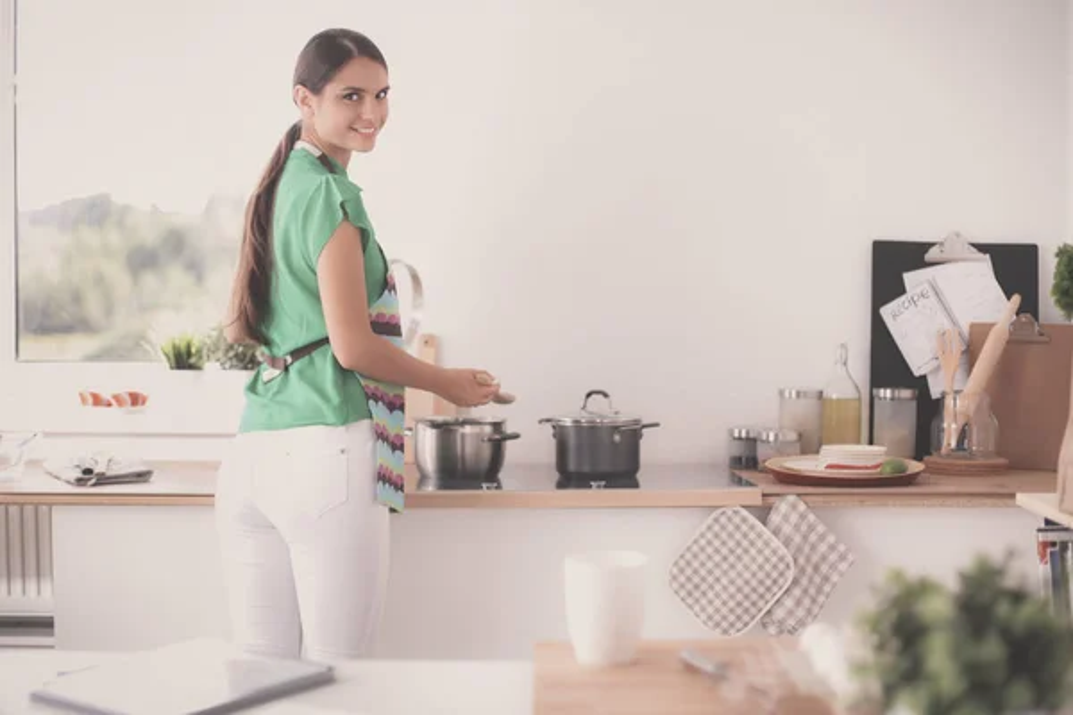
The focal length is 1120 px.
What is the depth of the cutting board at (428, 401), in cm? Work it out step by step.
Edges: (414, 341), (414, 462)
Physical span parallel to the image plane ≈ 31.9 cm
Span in the image = 462 - 341 = 121 px
Depth = focal length * physical span / span in the image = 1120 * 31.9 / 121 = 295.3 cm
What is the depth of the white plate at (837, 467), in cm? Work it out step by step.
Edges: (782, 464), (880, 466)
Physical span parallel to the image plane ≈ 23.5 cm
Span in the image = sqrt((880 - 782)^2 + (466 - 464)^2) = 98 px
Depth = focal length * physical span / span in the image = 1120 * 23.5 / 98 = 268.6 cm
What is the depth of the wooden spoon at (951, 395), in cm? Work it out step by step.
Edges: (950, 329), (950, 452)
Physical span parallel to the image plane ≈ 32.2 cm
Span in the image = 452 - 329 = 123 px
Depth = focal length * physical span / span in the image = 1120 * 32.2 / 123 = 293.2 cm
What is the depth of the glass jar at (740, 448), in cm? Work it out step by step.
Edges: (742, 426), (742, 469)
Physical span parallel to the image plane ≈ 11.2 cm
Span in the image = 469 - 426 = 43 px
Depth = focal length * physical span / span in the image = 1120 * 11.2 / 43 = 291.7 cm
